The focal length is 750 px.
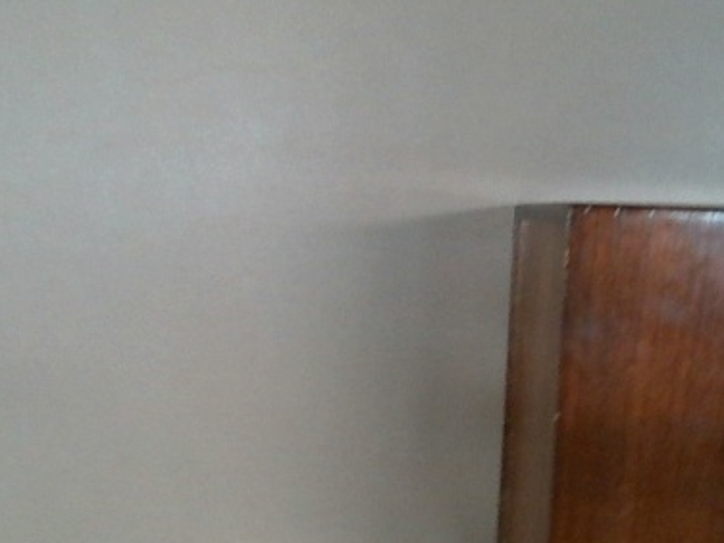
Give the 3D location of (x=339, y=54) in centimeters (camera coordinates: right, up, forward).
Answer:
(-1.8, 17.1, 60.0)

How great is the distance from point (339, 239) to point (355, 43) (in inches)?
6.12

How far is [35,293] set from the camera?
2.078 ft

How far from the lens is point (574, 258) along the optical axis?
0.392 m

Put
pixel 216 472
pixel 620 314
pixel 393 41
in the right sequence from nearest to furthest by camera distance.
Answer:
pixel 620 314 < pixel 393 41 < pixel 216 472

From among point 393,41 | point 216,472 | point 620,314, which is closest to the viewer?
point 620,314

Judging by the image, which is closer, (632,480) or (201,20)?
(632,480)

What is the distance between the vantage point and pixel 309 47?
0.602m

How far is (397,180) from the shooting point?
605mm

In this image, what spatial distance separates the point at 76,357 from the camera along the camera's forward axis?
0.635 metres

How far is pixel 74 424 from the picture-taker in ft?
2.101

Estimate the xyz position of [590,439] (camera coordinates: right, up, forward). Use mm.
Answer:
(122, -90, 399)

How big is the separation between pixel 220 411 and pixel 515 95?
0.354 metres

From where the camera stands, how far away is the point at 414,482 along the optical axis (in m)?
0.624

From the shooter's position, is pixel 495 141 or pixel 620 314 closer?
pixel 620 314

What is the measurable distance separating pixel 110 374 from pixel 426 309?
277 mm

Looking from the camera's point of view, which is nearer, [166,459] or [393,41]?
[393,41]

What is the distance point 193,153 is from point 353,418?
257 millimetres

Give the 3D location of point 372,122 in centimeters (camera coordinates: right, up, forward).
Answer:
(0.8, 11.8, 60.3)

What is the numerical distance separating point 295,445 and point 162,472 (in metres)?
0.121

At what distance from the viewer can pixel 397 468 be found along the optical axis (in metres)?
0.624

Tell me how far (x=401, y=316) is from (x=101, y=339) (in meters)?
0.258

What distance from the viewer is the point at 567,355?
396 millimetres
